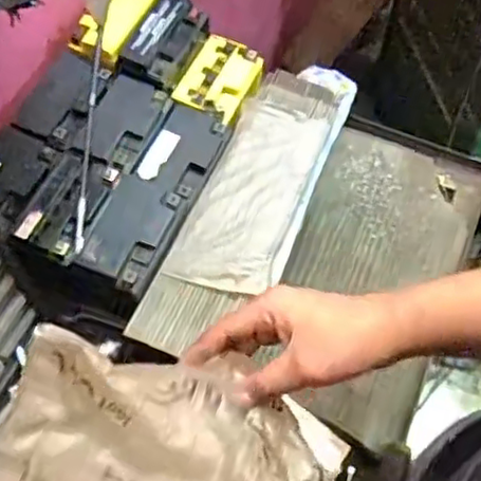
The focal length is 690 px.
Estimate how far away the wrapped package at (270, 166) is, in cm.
74.4
